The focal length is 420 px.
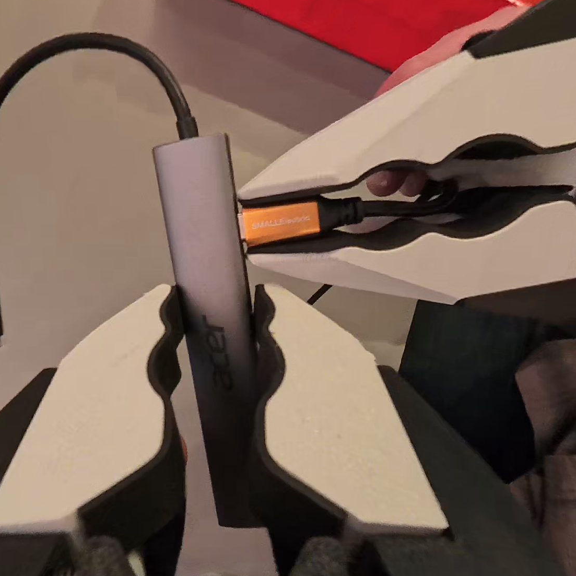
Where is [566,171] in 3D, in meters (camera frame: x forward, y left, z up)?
(0.153, -0.084, 0.035)

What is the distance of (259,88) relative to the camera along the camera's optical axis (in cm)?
37.4

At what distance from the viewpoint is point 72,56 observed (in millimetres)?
324

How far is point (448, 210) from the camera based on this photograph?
6.18 inches

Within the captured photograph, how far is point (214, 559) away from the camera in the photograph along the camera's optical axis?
28.9 cm

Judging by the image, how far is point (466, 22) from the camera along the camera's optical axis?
1.154ft

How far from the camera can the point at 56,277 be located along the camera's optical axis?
0.289 m

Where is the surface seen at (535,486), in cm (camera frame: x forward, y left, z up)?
(37.4, -19.6, -16.5)

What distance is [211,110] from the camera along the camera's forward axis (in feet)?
1.166

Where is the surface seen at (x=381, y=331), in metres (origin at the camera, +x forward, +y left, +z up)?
(0.369, -0.073, -0.039)

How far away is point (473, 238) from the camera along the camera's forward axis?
132mm

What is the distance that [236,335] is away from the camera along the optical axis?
4.81 inches
